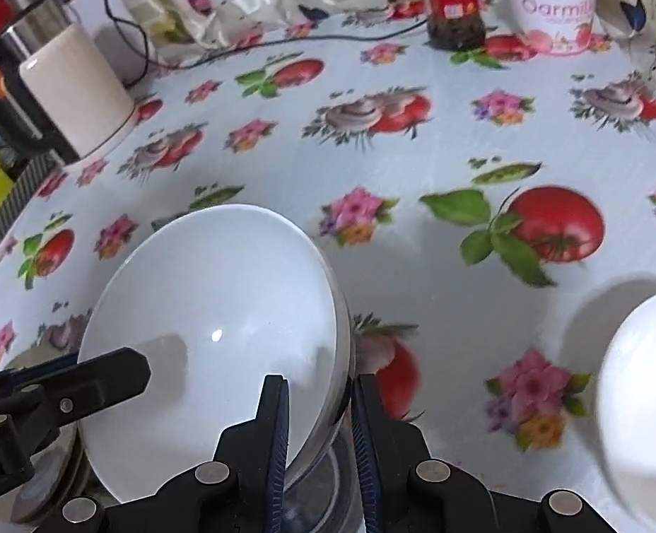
Question: Of the two, the white bowl located at (209,346) and the spot at pixel (493,267), which is closest to the camera?
Answer: The white bowl located at (209,346).

Question: What distance separates the steel bowl located at (315,523) from the camera?
Answer: 0.197 m.

Question: From the camera, how far is the spot at pixel (570,85)?
Answer: 0.334 m.

Question: Camera distance of the spot at pixel (611,187)?
Answer: 0.258 m.

